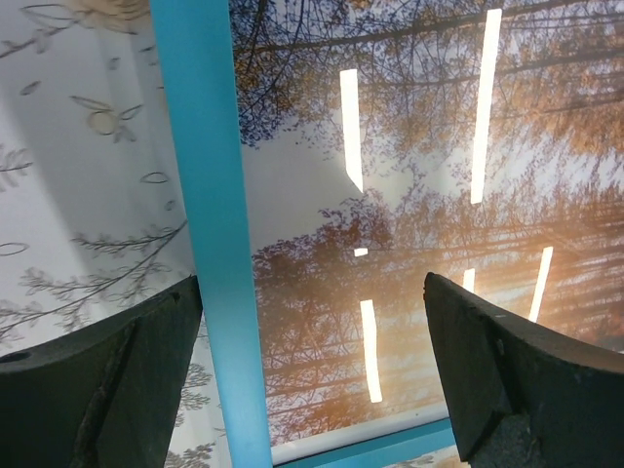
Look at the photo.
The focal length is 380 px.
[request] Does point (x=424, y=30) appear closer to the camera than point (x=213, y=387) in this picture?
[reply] yes
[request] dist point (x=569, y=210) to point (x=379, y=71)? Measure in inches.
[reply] about 4.9 inches
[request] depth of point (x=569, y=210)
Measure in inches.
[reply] about 7.4 inches
